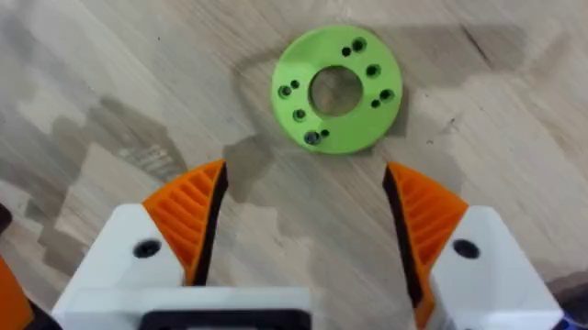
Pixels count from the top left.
### What's the depth of the point at column 569, row 23 in this frame? Reply in plain English.
The point at column 569, row 23 sits about 8.8 inches away.

### Give an estimate of the distance between the point at column 496, row 46 and the point at column 352, row 240. Reply in plain English.
Roughly 7.1 inches in a straight line.

### Please tell me the depth of the point at column 496, row 46 as seen from the camera. Reply in plain English.
9.1 inches, roughly.

### Depth of the point at column 352, row 240 from the viewer? Reply in plain English.
Depth: 11.1 inches.

### How far does the point at column 163, row 103 lie from the point of view of this shot? Reply in plain English.
10.4 inches or so.

### From the camera, how far is the point at column 537, row 88? Reply in plain English.
9.3 inches, roughly.

### depth of the point at column 456, row 125
Reply in plain English.
Depth: 9.7 inches.

### How much distance separates the camera from the point at column 254, row 191? Reply in plain English.
Its depth is about 10.9 inches.

